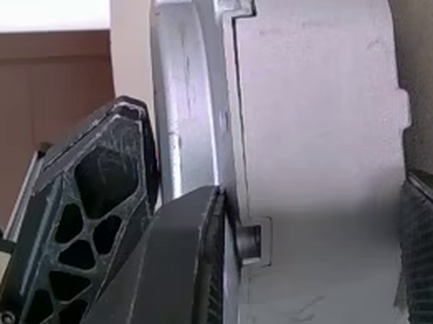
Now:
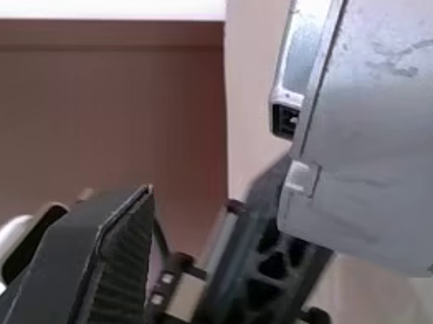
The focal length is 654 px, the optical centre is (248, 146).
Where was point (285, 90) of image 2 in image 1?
moved
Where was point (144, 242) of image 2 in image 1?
on the gripper
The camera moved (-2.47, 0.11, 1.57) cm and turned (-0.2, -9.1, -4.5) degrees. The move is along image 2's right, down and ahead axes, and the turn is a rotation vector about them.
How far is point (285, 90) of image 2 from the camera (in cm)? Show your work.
Same point in image 1: it moved, so can't triangulate
Depth by eye ≈ 9.0 cm
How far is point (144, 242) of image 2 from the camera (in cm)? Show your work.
Same point in image 1: it moves with the camera, so can't triangulate
Depth by eye ≈ 9.6 cm
